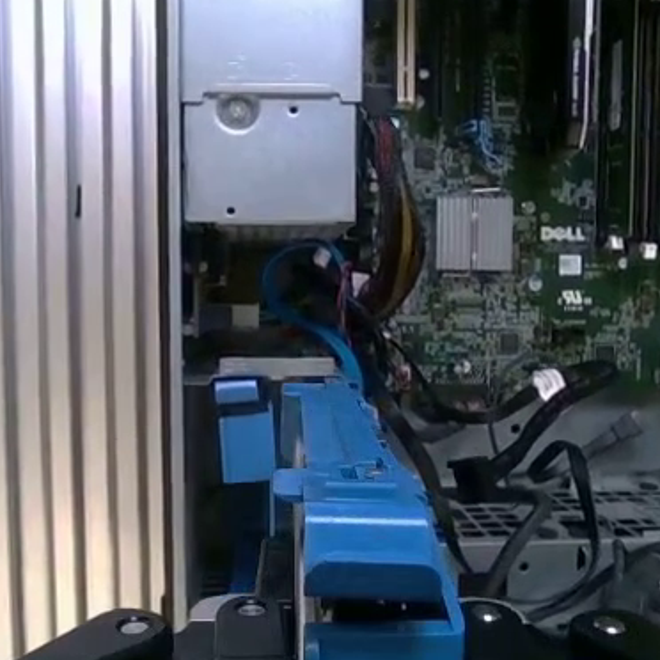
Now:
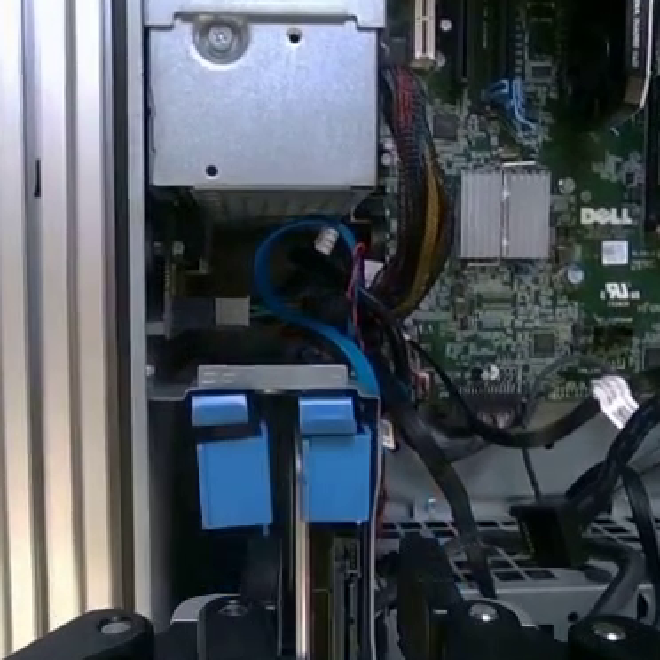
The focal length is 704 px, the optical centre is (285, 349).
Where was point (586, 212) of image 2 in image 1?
[545, 230]
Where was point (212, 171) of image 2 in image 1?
[231, 211]
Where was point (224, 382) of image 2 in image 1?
[240, 371]
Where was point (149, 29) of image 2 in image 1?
[185, 104]
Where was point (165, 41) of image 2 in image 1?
[196, 113]
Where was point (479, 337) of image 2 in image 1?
[453, 337]
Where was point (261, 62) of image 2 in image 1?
[268, 128]
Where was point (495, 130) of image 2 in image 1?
[467, 161]
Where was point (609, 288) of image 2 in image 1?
[565, 295]
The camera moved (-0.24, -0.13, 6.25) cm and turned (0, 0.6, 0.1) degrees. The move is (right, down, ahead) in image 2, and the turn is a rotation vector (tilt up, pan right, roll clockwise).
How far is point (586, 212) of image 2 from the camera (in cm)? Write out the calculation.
Match in image 1: (545, 230)
Lens distortion: small
With the camera's turn undone = (545, 230) rotated by (0, -0.6, -0.1) degrees = (536, 230)
Disparity in x = 536 − 586 = -50 px
Pixels from centre = 536 − 285 = 251 px
Depth = (focal length × move right − pixels from centre × move ahead) ÷ disparity = (704 × (-0.24) − 251 × 6.25) ÷ (-50) = (-168.96 − 1568.75) ÷ (-50) = -1737.71 ÷ (-50) = 34.8 cm
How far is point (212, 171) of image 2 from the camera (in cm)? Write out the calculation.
Match in image 1: (231, 211)
Lens distortion: small
With the camera's turn undone = (231, 211) rotated by (0, -0.6, -0.1) degrees = (223, 211)
Disparity in y = 211 − 171 = 40 px
Pixels from centre = 211 − 349 = -138 px
Depth = (focal length × move down − pixels from centre × move ahead) ÷ disparity = (704 × (-0.13) − (-138) × 6.25) ÷ 40 = (-91.52 − (-862.5)) ÷ 40 = 770.98 ÷ 40 = 19.3 cm
